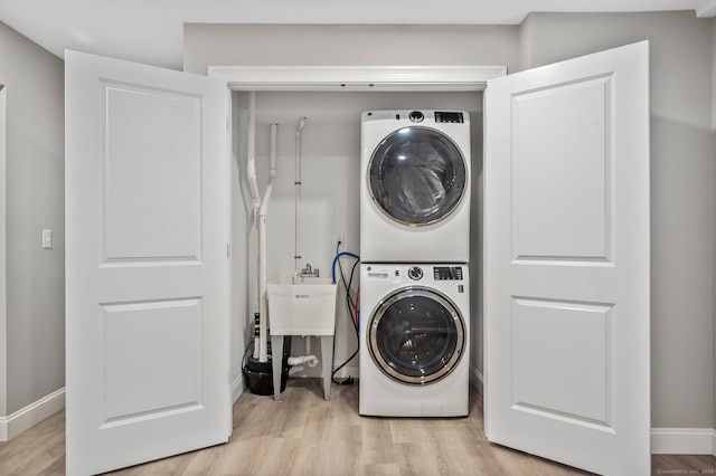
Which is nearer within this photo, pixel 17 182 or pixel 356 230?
pixel 17 182

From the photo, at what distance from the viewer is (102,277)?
6.66 feet

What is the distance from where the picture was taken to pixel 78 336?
200 cm

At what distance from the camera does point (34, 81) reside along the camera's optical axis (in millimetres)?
2627

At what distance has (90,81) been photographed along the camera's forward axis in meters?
2.01

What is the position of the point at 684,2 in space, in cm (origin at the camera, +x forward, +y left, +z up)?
(220, -162, 117)

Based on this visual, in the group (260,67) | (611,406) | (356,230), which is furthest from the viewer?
(356,230)

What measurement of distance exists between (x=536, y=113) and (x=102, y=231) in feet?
7.01

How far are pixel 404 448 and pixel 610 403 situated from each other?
102 cm

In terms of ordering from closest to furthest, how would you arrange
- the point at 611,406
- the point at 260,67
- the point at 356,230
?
the point at 611,406 → the point at 260,67 → the point at 356,230

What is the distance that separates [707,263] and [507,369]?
45.0 inches

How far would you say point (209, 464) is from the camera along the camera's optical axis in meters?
2.13

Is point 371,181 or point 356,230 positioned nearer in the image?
point 371,181

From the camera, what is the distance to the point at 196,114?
2.23 meters

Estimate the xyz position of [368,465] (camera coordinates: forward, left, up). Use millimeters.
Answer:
(2135, -51, -1097)

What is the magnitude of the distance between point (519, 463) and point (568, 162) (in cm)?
147

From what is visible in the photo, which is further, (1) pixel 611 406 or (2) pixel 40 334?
(2) pixel 40 334

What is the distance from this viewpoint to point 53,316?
2770mm

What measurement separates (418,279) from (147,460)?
1702mm

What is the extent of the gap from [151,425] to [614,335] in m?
2.22

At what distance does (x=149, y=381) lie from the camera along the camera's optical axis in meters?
2.13

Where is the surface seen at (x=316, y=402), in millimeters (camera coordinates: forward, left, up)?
(2943, 279, -1097)

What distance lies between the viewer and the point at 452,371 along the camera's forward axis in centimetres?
267
